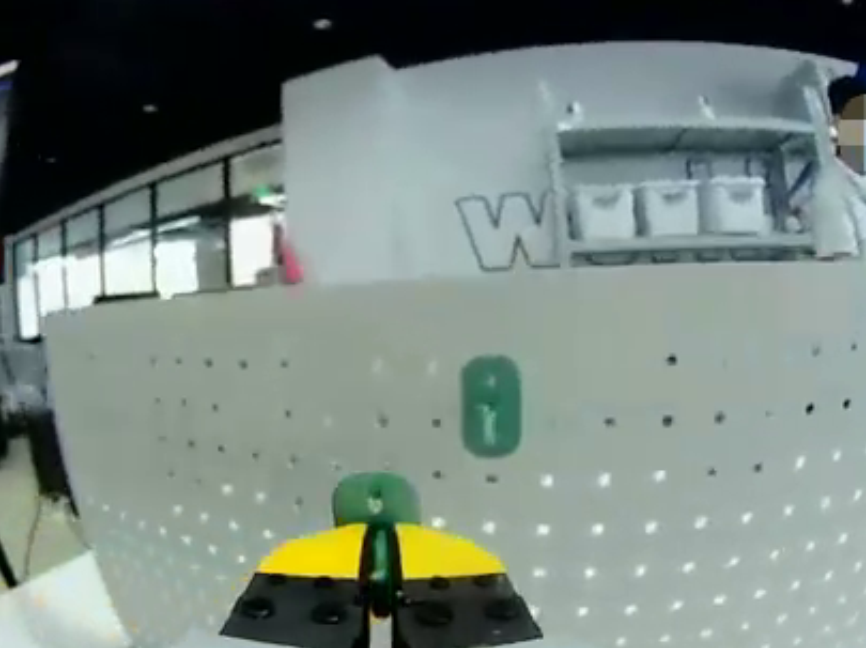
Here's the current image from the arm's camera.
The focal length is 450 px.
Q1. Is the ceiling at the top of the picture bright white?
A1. No, it's dark.

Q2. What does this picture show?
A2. A gripper with yellow and black fingers is at a green piece in front of a pale perforated board, with another green piece on the board and a shelf of white bins behind it.

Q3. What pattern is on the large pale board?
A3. It has rows of small round holes.

Q4. The green hook assembly at (375,503) and the pegboard at (715,490): which one is nearer to the camera?
A4. green hook assembly

